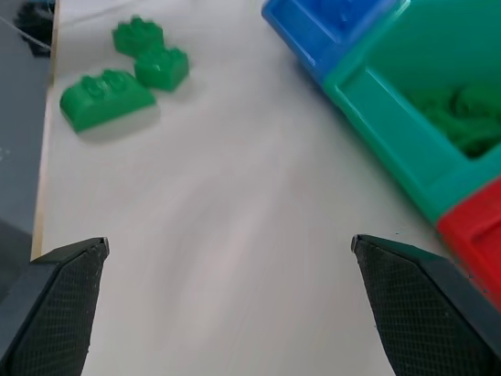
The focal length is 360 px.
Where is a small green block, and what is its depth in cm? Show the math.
Pixel: (97, 100)
Endpoints: (62, 111), (137, 83)
Apparent span = √((137 - 62)² + (111 - 83)²) = 80 px
Physical span ≈ 5.5 cm
Distance = focal length · physical span / apparent span = 360 · 5.5 / 80 = 24.8 cm
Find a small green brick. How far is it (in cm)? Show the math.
Pixel: (162, 68)
Endpoints: (134, 64), (189, 71)
Apparent span = √((189 - 134)² + (71 - 64)²) = 55 px
Physical span ≈ 4.3 cm
Distance = focal length · physical span / apparent span = 360 · 4.3 / 55 = 28.1 cm
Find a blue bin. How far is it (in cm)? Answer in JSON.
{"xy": [321, 29], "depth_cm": 24.6}
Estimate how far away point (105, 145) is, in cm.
24.4
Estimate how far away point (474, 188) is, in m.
0.16
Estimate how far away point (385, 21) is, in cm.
21.1
